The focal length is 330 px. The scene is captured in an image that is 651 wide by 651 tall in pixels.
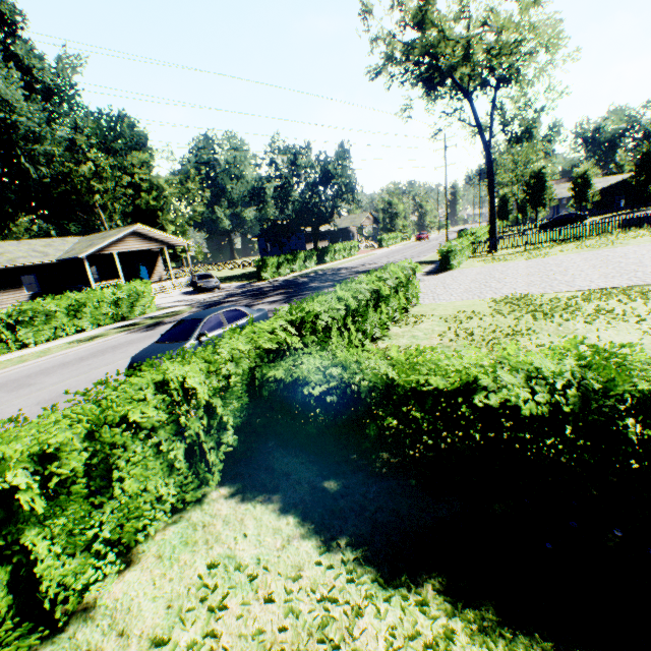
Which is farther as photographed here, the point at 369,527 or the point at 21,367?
the point at 21,367

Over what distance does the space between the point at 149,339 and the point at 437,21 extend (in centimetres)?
2789

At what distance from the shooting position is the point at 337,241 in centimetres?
6294

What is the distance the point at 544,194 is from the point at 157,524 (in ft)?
182

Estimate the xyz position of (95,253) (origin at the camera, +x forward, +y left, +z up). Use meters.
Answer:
(27.73, 19.63, 6.11)

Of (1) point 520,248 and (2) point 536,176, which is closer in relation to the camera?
(1) point 520,248

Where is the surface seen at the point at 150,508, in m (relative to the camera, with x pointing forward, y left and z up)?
(4.03, 2.17, -2.26)

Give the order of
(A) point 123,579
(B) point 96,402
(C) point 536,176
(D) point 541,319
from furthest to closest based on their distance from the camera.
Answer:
(C) point 536,176, (D) point 541,319, (B) point 96,402, (A) point 123,579

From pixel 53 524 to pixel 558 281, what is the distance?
643 inches

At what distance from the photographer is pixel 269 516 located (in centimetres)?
445

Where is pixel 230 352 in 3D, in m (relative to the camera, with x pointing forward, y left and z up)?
(5.09, 1.49, -0.42)

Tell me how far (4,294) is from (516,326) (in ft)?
119

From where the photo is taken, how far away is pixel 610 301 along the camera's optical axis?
8.83 metres

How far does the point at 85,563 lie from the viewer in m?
3.42

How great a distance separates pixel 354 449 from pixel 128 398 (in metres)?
3.27

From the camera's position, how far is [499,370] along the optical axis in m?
4.15

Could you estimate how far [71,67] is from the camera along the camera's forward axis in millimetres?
49750

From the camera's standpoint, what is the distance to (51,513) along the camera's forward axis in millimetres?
3373

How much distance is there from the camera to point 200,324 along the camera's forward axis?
9773mm

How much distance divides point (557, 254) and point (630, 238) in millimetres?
3521

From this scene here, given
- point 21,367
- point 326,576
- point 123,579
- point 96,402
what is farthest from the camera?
point 21,367

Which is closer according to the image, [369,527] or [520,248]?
[369,527]

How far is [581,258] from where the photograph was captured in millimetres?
17109
